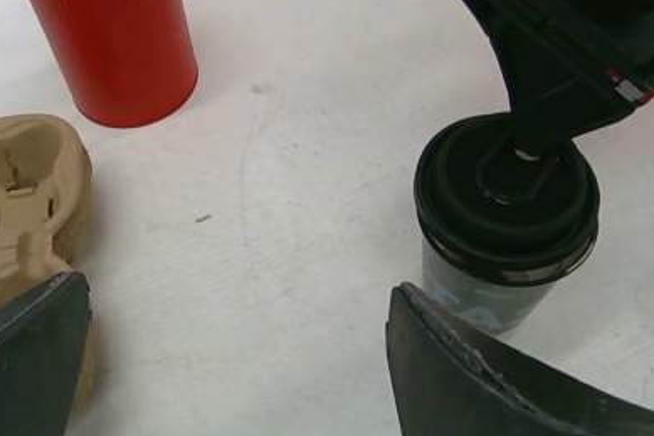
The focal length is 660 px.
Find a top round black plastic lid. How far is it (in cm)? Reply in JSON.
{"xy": [501, 234], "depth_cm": 30.3}
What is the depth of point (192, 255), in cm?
44.8
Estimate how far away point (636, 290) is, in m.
0.401
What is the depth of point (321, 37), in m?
0.557
